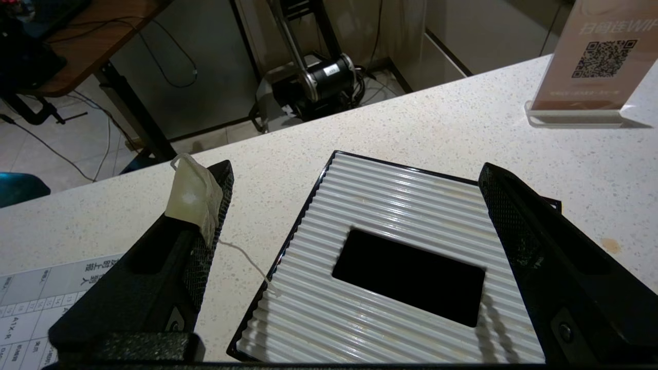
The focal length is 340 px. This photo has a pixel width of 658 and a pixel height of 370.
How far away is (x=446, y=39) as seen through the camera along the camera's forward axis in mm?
1173

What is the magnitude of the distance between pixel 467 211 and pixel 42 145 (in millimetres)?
2287

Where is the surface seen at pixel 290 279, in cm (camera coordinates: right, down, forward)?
(-2.0, 4.5, 17.0)

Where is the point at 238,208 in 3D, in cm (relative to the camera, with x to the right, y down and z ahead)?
(-10.5, 2.1, 38.7)

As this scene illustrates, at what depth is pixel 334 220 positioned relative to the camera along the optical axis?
18.9cm

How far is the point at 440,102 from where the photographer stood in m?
0.46

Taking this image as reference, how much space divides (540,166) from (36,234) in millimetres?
590

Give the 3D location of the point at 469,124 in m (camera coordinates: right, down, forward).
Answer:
(0.176, -0.084, 0.423)

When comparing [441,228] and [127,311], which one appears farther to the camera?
[441,228]

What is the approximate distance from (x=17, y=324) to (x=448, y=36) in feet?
4.21

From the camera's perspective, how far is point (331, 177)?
0.679 feet

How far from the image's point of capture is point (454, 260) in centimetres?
16.7

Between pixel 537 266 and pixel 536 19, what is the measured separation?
889 mm

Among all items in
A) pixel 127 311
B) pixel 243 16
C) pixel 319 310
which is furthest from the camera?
pixel 243 16

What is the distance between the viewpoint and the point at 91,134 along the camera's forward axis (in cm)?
177.7

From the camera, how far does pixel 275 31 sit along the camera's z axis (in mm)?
1622

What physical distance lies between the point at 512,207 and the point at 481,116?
0.37 m

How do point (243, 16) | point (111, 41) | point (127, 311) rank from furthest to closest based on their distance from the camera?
point (243, 16), point (111, 41), point (127, 311)

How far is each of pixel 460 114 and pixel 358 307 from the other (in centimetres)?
35.5

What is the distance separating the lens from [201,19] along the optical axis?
1.50 meters

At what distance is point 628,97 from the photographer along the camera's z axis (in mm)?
380

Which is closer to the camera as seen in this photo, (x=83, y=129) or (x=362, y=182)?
(x=362, y=182)

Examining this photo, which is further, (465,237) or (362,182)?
(362,182)
